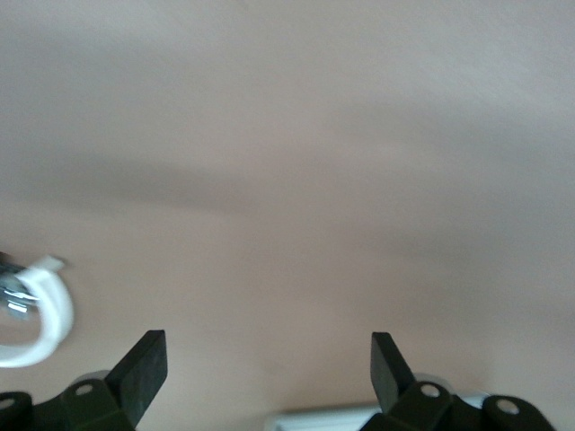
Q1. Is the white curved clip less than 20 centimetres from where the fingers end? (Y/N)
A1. N

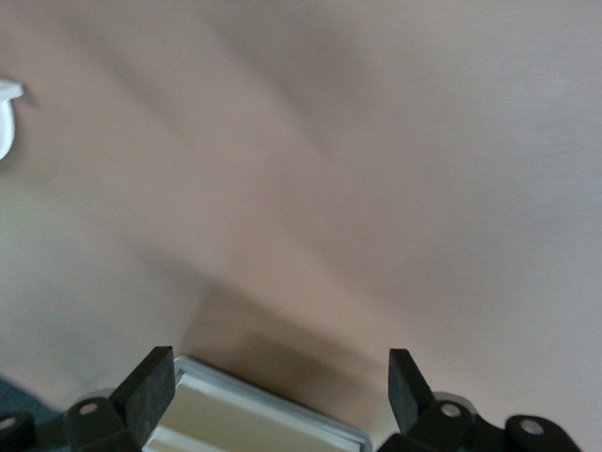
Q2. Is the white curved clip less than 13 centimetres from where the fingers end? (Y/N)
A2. N

